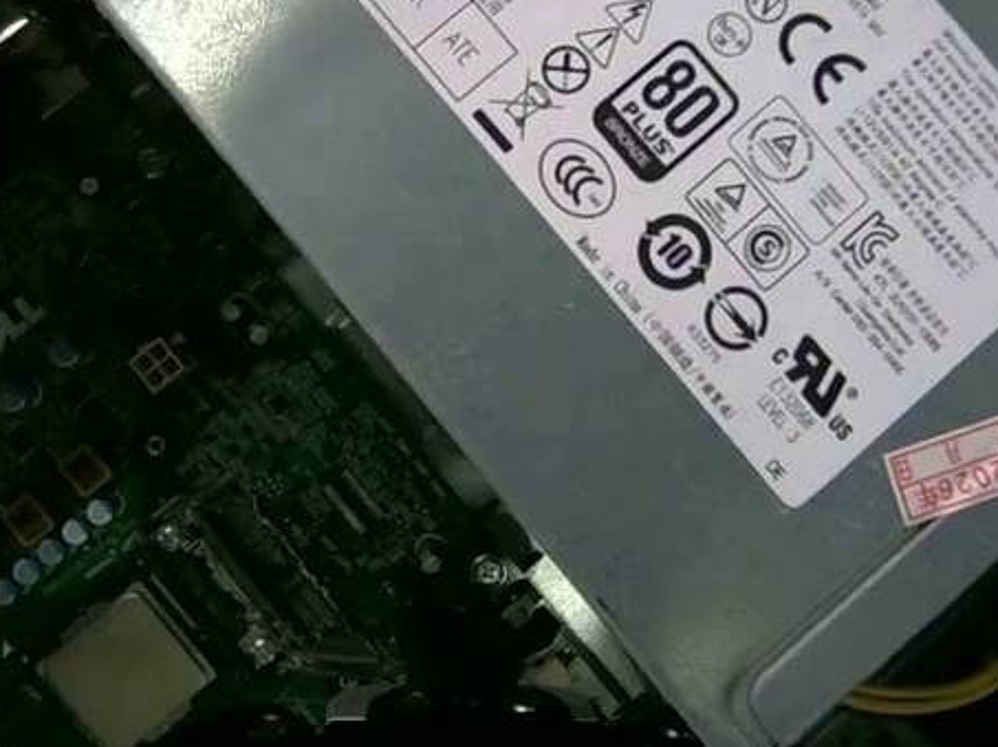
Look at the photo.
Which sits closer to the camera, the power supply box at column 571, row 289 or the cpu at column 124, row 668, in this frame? The power supply box.
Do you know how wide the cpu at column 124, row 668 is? 32 millimetres.
